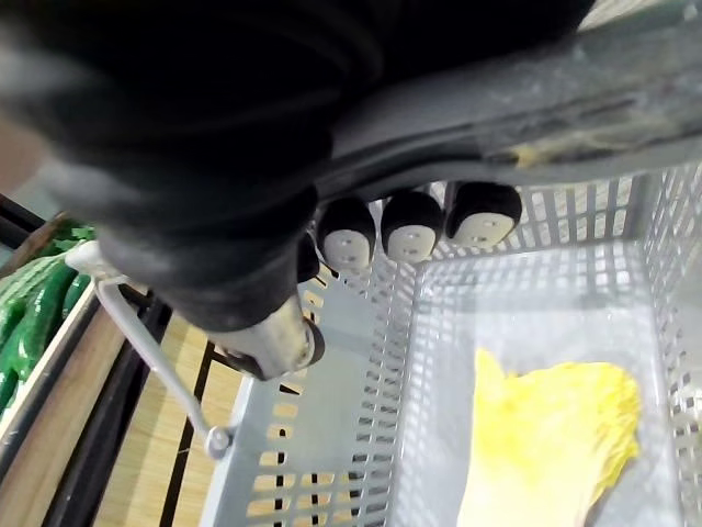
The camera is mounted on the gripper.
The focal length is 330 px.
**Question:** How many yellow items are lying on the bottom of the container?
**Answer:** Just one

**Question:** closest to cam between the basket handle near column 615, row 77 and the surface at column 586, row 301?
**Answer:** the basket handle near column 615, row 77

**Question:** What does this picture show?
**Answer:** A black robotic hand with pale fingertips is over a grey plastic basket holding a crumpled-looking yellow item, with green produce off to the left.

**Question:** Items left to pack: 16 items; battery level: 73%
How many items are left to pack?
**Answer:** 16 items

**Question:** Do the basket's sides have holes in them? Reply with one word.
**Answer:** Yes

